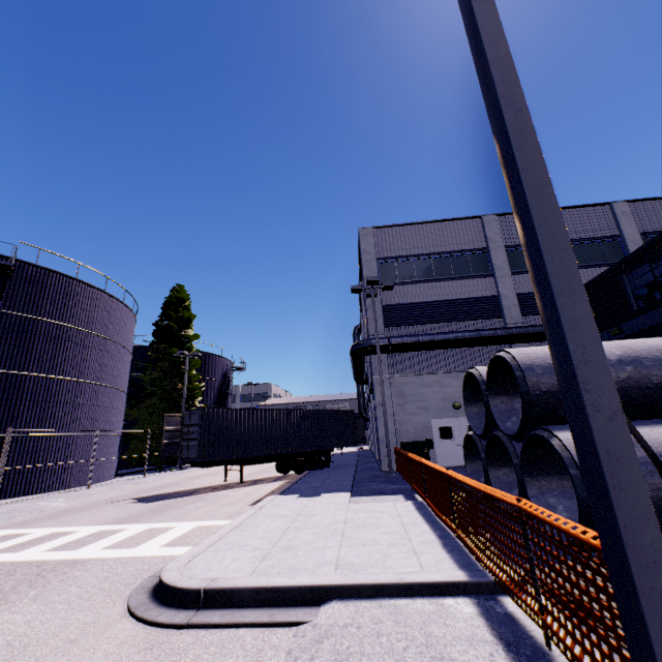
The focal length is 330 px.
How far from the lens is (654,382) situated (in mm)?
6449

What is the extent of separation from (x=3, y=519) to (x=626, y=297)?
23.9 meters

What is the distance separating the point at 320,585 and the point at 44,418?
67.1 feet

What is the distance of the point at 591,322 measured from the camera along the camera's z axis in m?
1.77

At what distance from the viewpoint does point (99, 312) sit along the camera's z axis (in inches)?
862

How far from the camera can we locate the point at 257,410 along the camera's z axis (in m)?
17.9

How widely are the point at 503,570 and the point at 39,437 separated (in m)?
22.3

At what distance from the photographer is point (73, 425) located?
19297 millimetres

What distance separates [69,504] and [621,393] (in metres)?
19.5

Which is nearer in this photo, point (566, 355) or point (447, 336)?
point (566, 355)

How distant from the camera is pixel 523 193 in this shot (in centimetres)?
205

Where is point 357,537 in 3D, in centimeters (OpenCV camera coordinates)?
(51, 396, 636)

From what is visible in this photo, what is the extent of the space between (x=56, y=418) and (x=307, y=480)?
14.7 m

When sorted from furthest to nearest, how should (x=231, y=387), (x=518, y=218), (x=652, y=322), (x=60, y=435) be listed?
(x=231, y=387) > (x=60, y=435) > (x=652, y=322) > (x=518, y=218)

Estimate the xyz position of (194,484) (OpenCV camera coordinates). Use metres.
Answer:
(-7.51, 8.48, 18.27)

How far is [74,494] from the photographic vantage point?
16078mm

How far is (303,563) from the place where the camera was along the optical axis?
5219 millimetres

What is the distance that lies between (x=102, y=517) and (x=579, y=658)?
13136mm

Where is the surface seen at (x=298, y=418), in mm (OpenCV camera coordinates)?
(-1938, 5199, 19688)

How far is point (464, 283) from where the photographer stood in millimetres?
20516

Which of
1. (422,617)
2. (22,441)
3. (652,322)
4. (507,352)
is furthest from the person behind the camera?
(22,441)

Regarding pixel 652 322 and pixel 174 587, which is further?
pixel 652 322
